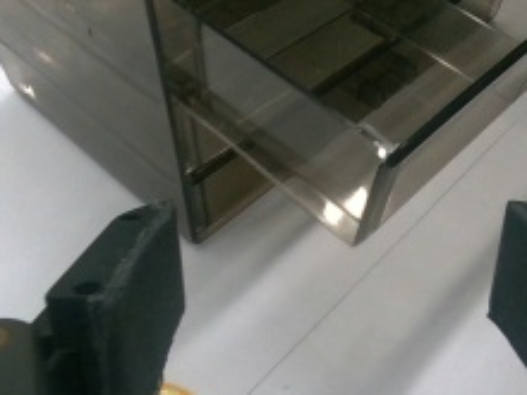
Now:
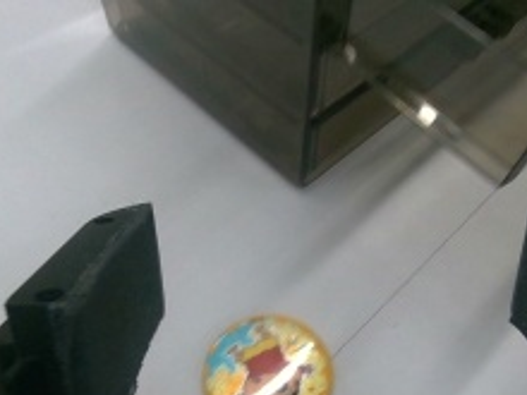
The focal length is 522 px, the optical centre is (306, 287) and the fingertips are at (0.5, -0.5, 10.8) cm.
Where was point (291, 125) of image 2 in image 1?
[170, 182]
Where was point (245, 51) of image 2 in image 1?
[118, 110]
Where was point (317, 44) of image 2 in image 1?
[170, 102]
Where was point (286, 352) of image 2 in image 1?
out of view
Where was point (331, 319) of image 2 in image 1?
[218, 384]
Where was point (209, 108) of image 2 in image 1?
[105, 165]
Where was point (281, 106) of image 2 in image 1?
[155, 163]
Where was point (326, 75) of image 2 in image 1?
[196, 132]
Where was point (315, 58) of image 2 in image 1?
[173, 116]
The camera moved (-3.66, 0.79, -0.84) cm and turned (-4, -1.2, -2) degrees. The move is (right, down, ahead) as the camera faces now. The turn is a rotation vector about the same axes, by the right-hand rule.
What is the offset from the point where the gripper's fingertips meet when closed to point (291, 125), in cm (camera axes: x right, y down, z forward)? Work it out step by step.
In image 1: (170, 182)
Lens distortion: small
Corrected for the turn = (170, 182) rotated by (4, 1.2, 2) degrees = (184, 140)
Disparity in x = 184 − 291 = -107 px
Pixels from centre = 184 − 306 = -122 px
Depth = (focal length × move right − pixels from centre × move ahead) / disparity = (522 × (-3.66) − (-122) × (-0.84)) / (-107) = (-1910.52 − 102.48) / (-107) = -2013 / (-107) = 18.8 cm
Right of the camera = (x − centre x) × depth / focal length = (291 − 306) × 18.8 / 522 = -0.5 cm
Down from the camera = (y − centre y) × depth / focal length = (125 − 287) × 18.8 / 522 = -5.8 cm
Offset = (right, down, depth) − fingertips = (-0.5, -5.8, 18.8) − (0.5, -0.5, 10.8) = (-1.0, -5.3, 8.0) cm
Between the fingers? no
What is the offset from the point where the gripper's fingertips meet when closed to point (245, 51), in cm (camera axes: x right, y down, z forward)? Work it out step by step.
In image 1: (118, 110)
Lens distortion: small
Corrected for the turn = (118, 110) rotated by (4, 1.2, 2) degrees = (132, 63)
Disparity in x = 132 − 245 = -113 px
Pixels from centre = 132 − 306 = -174 px
Depth = (focal length × move right − pixels from centre × move ahead) / disparity = (522 × (-3.66) − (-174) × (-0.84)) / (-113) = (-1910.52 − 146.16) / (-113) = -2056.68 / (-113) = 18.2 cm
Right of the camera = (x − centre x) × depth / focal length = (245 − 306) × 18.2 / 522 = -2.1 cm
Down from the camera = (y − centre y) × depth / focal length = (51 − 287) × 18.2 / 522 = -8.2 cm
Offset = (right, down, depth) − fingertips = (-2.1, -8.2, 18.2) − (0.5, -0.5, 10.8) = (-2.6, -7.7, 7.4) cm
Between the fingers? no
